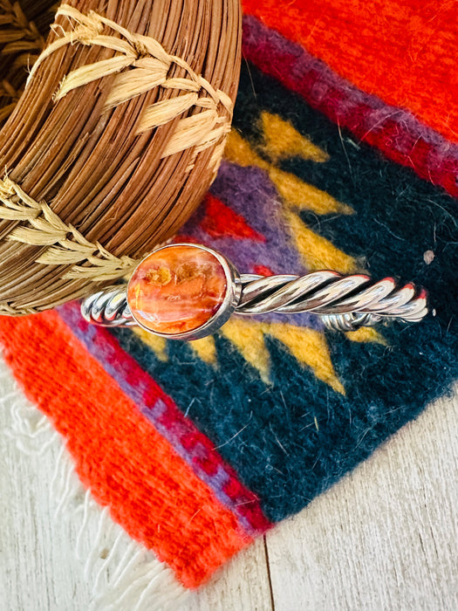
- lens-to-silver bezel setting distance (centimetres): 16.7
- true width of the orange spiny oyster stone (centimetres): 1.6
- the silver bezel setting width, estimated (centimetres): 1.8
